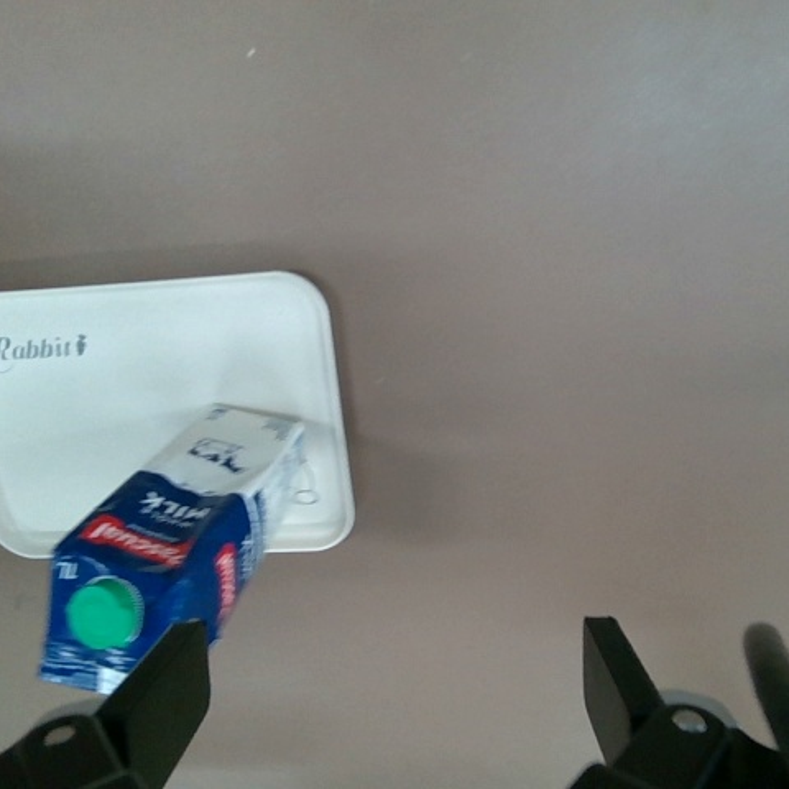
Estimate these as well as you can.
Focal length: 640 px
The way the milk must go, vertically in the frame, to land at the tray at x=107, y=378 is up.
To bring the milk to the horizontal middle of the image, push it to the right.
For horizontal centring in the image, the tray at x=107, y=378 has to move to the right.
